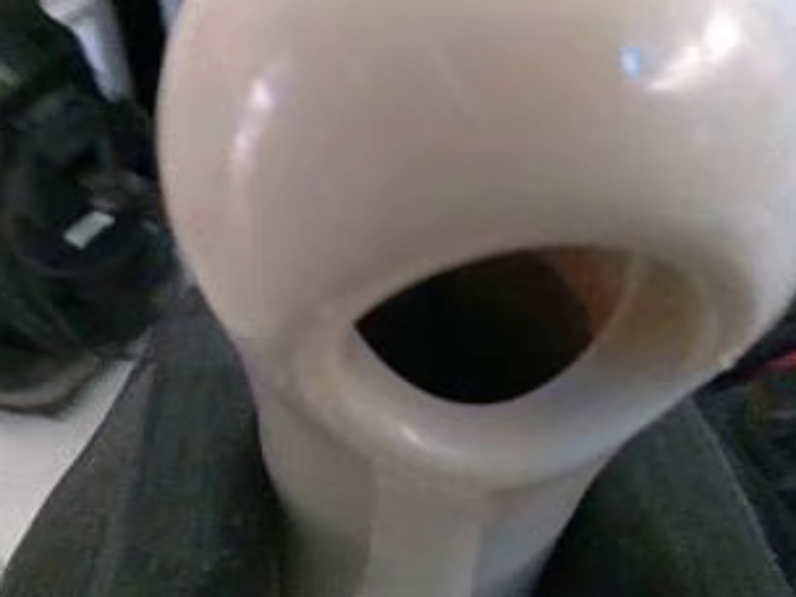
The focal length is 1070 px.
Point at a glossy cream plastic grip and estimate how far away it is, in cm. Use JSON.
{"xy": [509, 14], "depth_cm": 5.2}
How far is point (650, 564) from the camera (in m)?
0.064
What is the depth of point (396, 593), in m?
0.070
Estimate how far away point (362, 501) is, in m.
0.062
